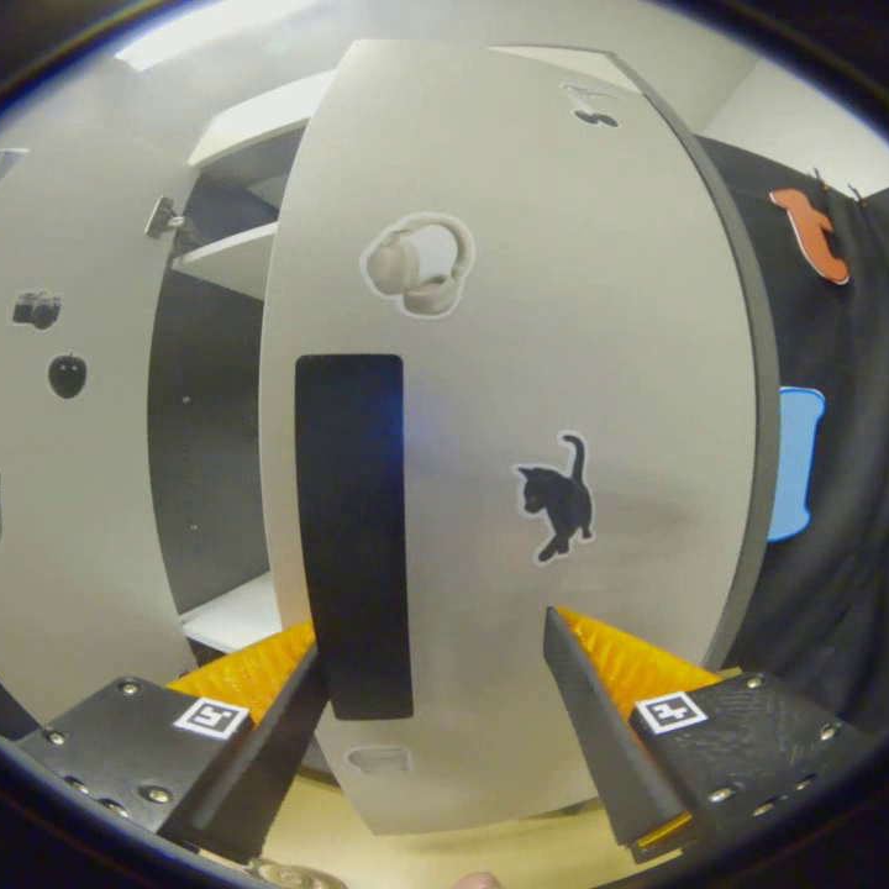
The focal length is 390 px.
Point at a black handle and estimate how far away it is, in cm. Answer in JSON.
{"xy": [351, 531], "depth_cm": 11.1}
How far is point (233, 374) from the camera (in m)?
0.441
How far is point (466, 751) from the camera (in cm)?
15.6
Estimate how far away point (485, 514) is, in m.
0.150
